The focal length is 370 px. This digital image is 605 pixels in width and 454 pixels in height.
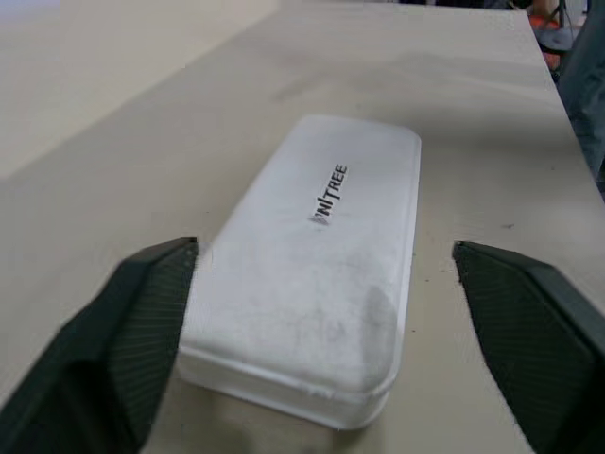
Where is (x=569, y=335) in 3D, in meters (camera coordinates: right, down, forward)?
(0.044, 0.018, 0.061)

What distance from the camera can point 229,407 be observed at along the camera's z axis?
122 mm

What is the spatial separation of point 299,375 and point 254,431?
0.026m

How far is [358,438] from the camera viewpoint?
0.382 feet

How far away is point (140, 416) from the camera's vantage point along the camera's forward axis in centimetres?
6.5

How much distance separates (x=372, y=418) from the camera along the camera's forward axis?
4.61 inches

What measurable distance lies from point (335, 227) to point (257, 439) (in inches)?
3.24

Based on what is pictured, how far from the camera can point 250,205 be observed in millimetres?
167

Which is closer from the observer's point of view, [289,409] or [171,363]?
[171,363]

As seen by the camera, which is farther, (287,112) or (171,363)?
(287,112)

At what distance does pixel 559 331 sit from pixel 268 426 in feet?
0.297

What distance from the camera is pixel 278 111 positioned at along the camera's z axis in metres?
0.301

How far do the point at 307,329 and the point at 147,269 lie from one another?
6.2 cm

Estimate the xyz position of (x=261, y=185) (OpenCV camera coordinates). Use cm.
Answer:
(-2.0, -2.0, 17.8)

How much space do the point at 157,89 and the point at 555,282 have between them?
1.135 ft

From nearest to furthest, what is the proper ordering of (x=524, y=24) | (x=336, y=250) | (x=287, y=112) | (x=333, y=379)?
(x=333, y=379), (x=336, y=250), (x=287, y=112), (x=524, y=24)

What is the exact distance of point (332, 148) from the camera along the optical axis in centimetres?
20.6

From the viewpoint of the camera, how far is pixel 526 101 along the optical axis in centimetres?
31.9

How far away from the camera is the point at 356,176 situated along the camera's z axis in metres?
0.186

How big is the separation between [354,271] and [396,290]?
0.053 ft

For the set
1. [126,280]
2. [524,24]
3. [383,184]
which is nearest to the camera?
[126,280]

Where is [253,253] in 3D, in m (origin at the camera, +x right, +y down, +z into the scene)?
(-0.019, 0.010, 0.143)
